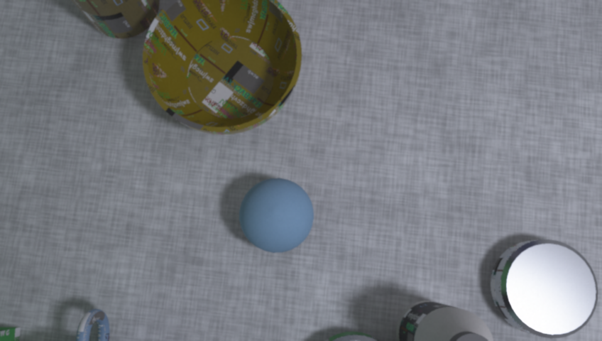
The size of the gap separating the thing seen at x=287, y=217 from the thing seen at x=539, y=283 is 17.2 centimeters.
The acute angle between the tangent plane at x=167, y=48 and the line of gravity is 24 deg.
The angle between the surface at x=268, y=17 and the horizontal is 70 deg.
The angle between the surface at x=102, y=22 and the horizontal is 90 deg.
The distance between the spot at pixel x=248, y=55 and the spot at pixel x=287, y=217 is 18.2 centimeters.
